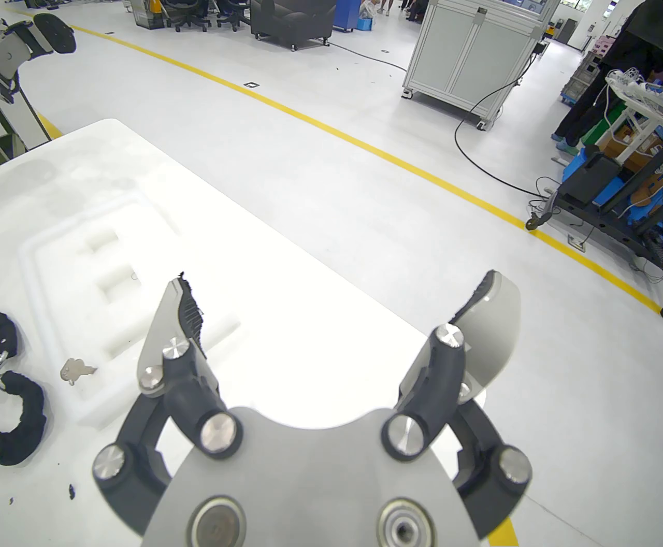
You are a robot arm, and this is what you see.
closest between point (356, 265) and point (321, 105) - point (356, 265)
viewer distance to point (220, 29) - 3.1 m
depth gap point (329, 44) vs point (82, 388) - 3.0 m
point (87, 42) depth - 2.3 m
